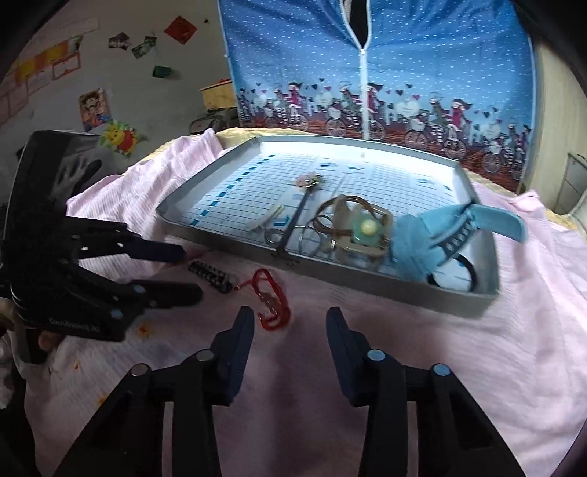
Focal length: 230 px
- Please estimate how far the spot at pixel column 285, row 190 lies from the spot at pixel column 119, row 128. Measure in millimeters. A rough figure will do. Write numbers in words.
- two thousand one hundred thirty millimetres
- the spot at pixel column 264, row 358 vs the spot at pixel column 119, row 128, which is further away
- the spot at pixel column 119, row 128
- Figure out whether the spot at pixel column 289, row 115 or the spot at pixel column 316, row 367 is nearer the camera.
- the spot at pixel column 316, row 367
